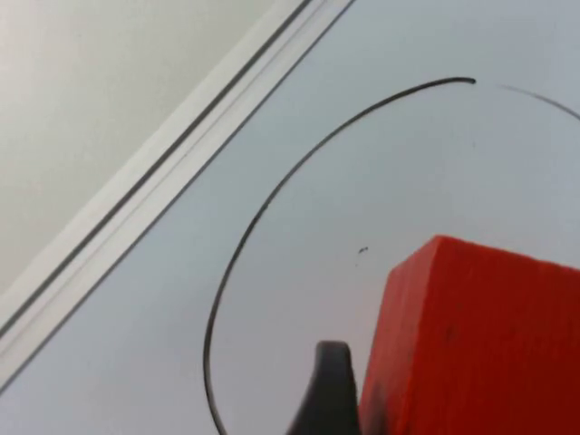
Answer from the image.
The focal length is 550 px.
Q1. In this image, which is closer: the red cube near (471, 344) or the spot at pixel (111, 293)?
A1. the red cube near (471, 344)

Q2. How far away does the spot at pixel (74, 381) sit from the point where this was shot? In m, please.
A2. 0.147 meters

Q3. How far does the spot at pixel (248, 311) lie from the point of view of this shot? In m, please.
A3. 0.151 meters

Q4. Compute the depth of the spot at pixel (399, 15) in camera coordinates. In m, please.
A4. 0.173 meters

Q5. At what distance from the camera does the spot at pixel (90, 24) appear? In m, please.
A5. 0.174 meters

Q6. Work out how far the spot at pixel (36, 169) is from the camera's viewpoint. In m, please.
A6. 0.163 meters

